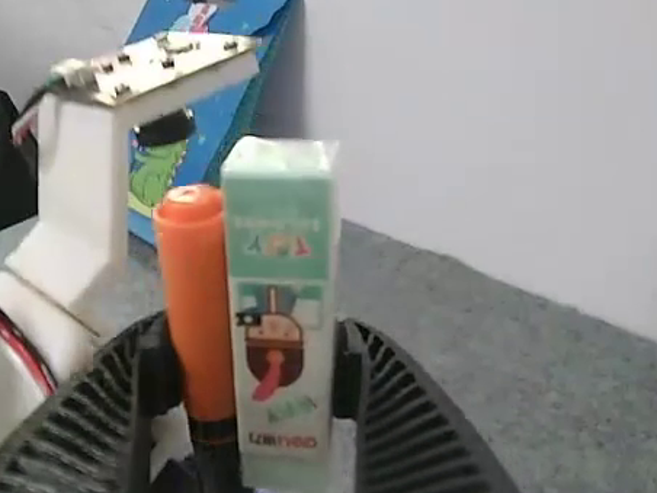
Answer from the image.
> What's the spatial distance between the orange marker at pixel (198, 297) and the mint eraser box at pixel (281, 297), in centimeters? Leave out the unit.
1.5
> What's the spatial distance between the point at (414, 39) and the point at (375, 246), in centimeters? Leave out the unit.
18.3
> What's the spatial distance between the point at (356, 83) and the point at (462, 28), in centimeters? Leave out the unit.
11.8
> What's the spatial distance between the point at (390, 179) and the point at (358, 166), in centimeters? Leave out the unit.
3.8
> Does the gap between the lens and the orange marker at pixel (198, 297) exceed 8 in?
No.
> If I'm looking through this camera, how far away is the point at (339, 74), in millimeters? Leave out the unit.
593
